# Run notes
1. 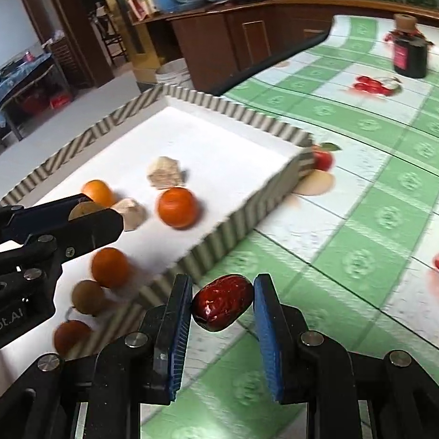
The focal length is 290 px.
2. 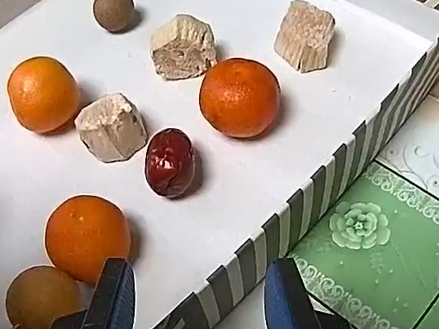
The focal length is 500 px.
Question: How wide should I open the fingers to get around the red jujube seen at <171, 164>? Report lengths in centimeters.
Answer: 1.9 cm

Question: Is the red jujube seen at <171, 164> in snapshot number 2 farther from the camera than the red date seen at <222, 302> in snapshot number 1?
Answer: yep

